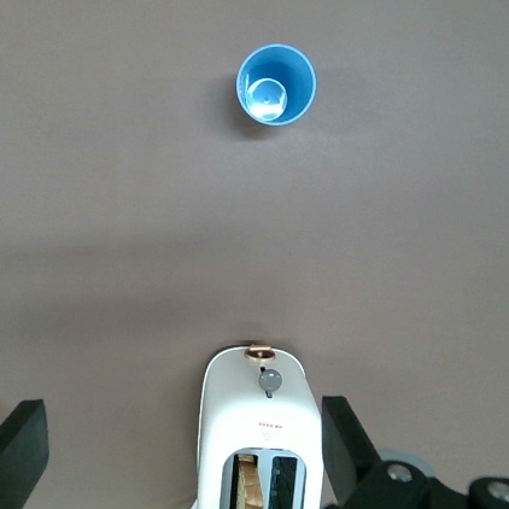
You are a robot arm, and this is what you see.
Homework: in the wrist camera image, how far above or below the gripper axis is the toaster at x=258, y=450 (centimetres)? Digits only. Count down as positive.
20.1
In the direction the fingers point, how far is the toaster at x=258, y=450 ahead of the jaws (centimetres)? Digits only.
30.1
